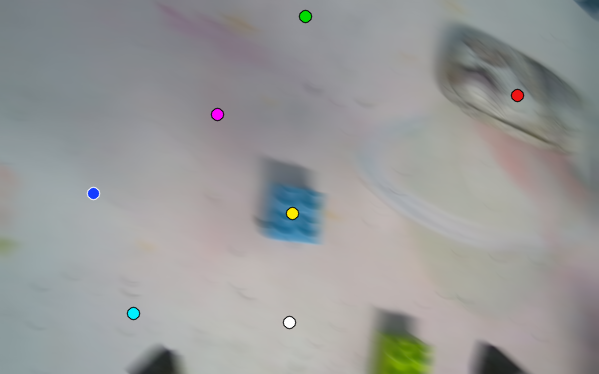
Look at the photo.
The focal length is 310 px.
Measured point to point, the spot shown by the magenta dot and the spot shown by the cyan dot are 121mm apart.
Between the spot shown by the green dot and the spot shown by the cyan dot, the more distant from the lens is the spot shown by the green dot.
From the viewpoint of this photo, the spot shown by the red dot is 239mm away.
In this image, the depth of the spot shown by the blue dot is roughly 192mm.
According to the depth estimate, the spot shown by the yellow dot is 204mm from the camera.
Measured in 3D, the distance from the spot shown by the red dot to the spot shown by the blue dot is 309mm.
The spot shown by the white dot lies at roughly 217mm from the camera.
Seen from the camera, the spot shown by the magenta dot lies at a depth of 213mm.
